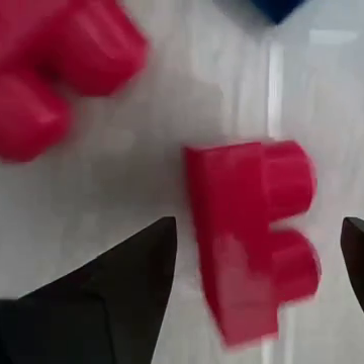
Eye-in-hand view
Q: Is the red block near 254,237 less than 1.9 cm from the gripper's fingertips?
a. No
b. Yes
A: b
